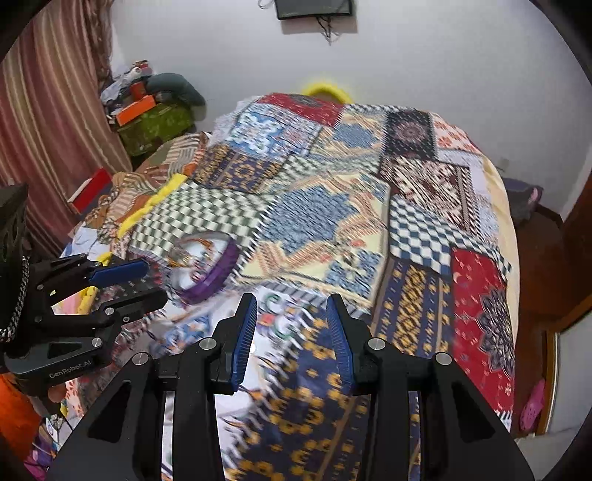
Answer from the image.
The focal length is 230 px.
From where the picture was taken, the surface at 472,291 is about 20 centimetres away.
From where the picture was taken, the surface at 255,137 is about 51 centimetres away.
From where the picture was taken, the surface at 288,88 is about 116 centimetres away.
